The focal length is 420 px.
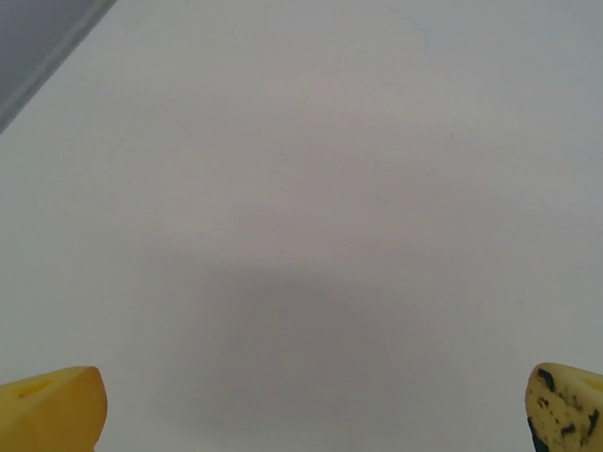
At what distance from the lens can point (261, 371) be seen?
0.188m

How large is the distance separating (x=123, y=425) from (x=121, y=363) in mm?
27

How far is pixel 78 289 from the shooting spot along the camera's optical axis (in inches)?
8.45

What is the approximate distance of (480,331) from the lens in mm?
192

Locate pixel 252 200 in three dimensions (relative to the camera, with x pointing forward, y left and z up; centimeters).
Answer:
(23.9, 2.7, 1.4)

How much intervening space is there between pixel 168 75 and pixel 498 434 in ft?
0.962

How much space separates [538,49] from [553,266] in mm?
177

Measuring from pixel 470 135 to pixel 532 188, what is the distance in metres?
0.049

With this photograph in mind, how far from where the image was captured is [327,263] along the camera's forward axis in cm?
21.5

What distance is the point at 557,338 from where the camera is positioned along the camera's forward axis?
0.617 ft

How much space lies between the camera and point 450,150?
0.822 feet

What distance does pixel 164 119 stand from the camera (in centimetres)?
27.7

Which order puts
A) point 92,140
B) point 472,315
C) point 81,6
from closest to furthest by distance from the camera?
point 472,315
point 92,140
point 81,6

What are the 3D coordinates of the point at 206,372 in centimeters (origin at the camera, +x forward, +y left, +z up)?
(18.9, 4.3, -6.6)

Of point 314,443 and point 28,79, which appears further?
point 28,79

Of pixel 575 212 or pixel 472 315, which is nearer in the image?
pixel 472 315

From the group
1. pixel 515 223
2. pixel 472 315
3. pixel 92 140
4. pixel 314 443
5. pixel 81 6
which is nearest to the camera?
pixel 314 443

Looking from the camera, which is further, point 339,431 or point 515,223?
point 515,223

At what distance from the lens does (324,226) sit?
0.227 metres

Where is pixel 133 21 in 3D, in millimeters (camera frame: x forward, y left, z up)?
(339, 135, 164)

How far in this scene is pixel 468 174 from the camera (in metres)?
0.240

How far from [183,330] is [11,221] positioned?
0.127 metres

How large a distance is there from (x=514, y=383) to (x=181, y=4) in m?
0.359
